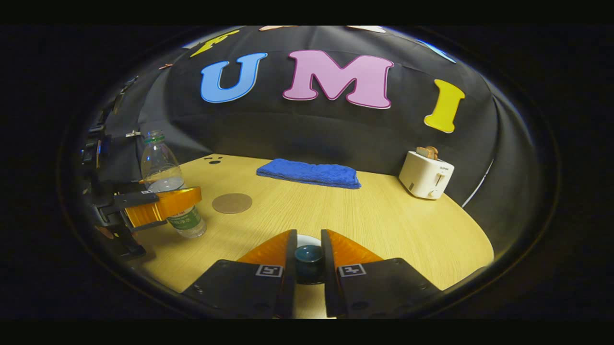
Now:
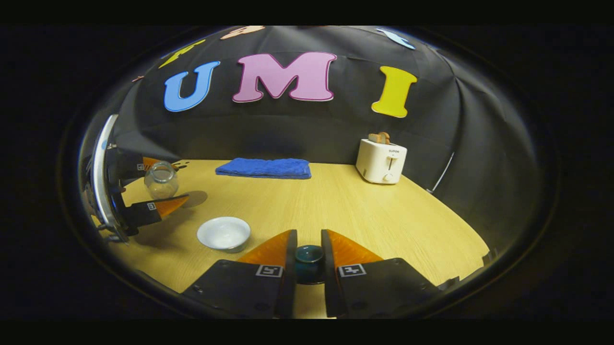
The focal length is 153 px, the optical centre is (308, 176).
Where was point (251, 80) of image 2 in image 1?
[304, 77]
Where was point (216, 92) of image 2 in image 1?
[264, 85]
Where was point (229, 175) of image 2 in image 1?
[272, 177]
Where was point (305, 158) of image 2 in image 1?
[351, 166]
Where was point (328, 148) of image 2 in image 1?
[376, 157]
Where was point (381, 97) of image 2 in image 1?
[434, 111]
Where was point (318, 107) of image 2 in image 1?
[372, 114]
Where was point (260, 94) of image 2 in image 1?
[314, 93]
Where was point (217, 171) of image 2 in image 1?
[258, 172]
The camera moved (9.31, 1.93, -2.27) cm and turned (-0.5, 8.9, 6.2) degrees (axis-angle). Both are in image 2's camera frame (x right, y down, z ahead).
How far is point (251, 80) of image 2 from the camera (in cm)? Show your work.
Same point in image 1: (304, 77)
Lens distortion: too large to triangulate
Depth by eye ≈ 47.2 cm
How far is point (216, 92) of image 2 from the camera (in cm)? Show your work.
Same point in image 1: (264, 85)
Lens distortion: too large to triangulate
Depth by eye ≈ 47.8 cm
